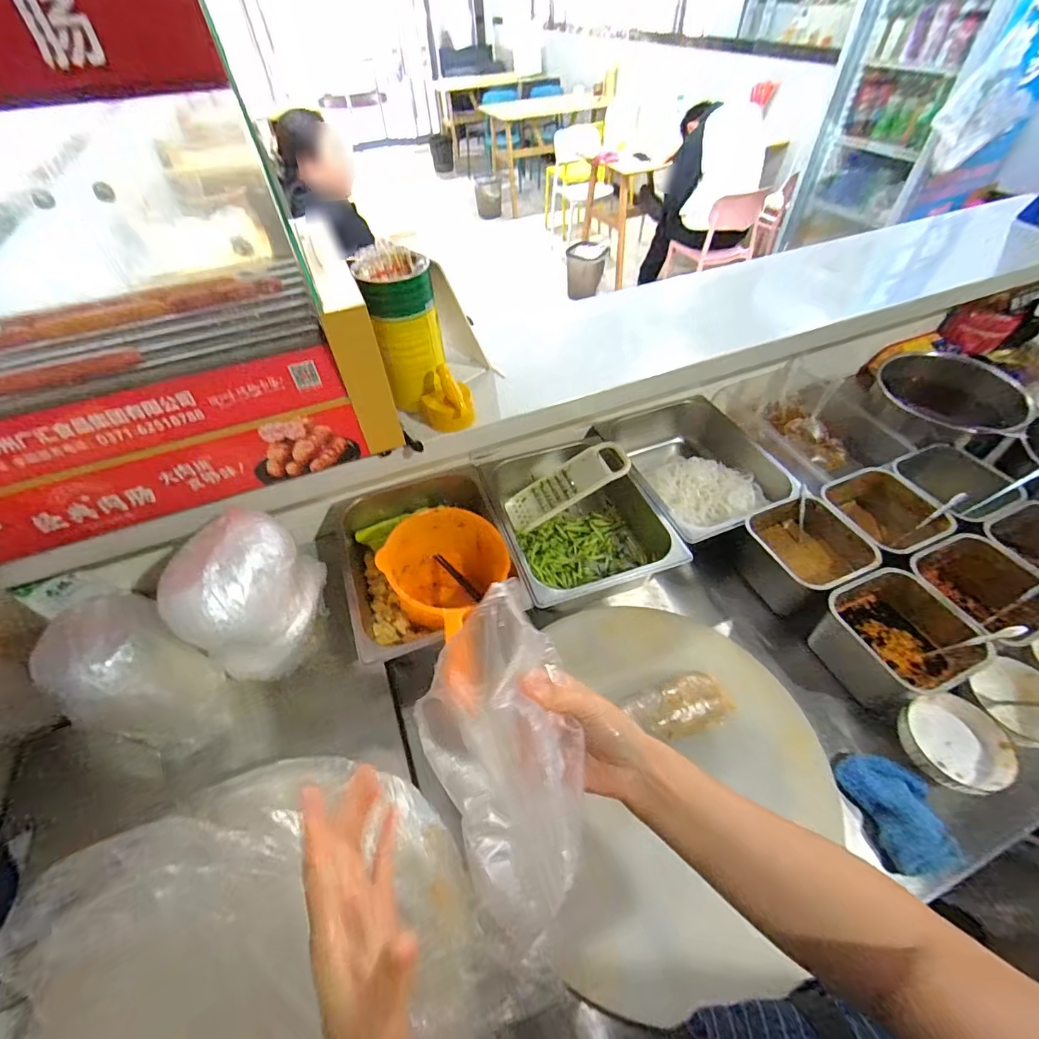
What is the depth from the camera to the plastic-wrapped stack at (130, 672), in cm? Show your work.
Edge pixels: (64, 609), (200, 748)
Real span across the view ≈ 23.9 cm
Span in the image = √((200 - 64)² + (748 - 609)²) = 194 px
Focal length ≈ 460 px
Depth = focal length · real span / span in the image = 460 · 23.9 / 194 = 56.7 cm
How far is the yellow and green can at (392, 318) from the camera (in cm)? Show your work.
Edge pixels: (362, 250), (417, 414)
Real span across the view ≈ 25.0 cm
Span in the image = √((417 - 362)² + (414 - 250)²) = 173 px
Depth = focal length · real span / span in the image = 460 · 25.0 / 173 = 66.5 cm
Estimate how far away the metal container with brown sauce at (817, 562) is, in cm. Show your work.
Edge pixels: (746, 583), (849, 522)
Real span across the view ≈ 19.5 cm
Span in the image = √((849 - 746)² + (583 - 522)²) = 120 px
Depth = focal length · real span / span in the image = 460 · 19.5 / 120 = 74.8 cm
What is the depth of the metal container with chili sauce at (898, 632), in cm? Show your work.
Edge pixels: (842, 587), (944, 690)
Real span across the view ≈ 20.5 cm
Span in the image = √((944 - 842)² + (690 - 587)²) = 145 px
Depth = focal length · real span / span in the image = 460 · 20.5 / 145 = 65.0 cm
